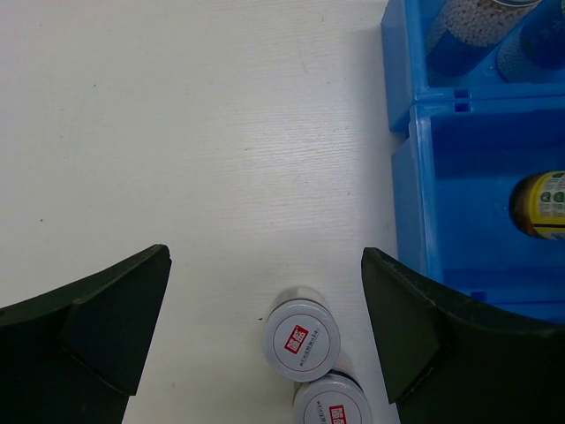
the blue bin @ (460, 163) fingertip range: 30 cm
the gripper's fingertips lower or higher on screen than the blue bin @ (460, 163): lower
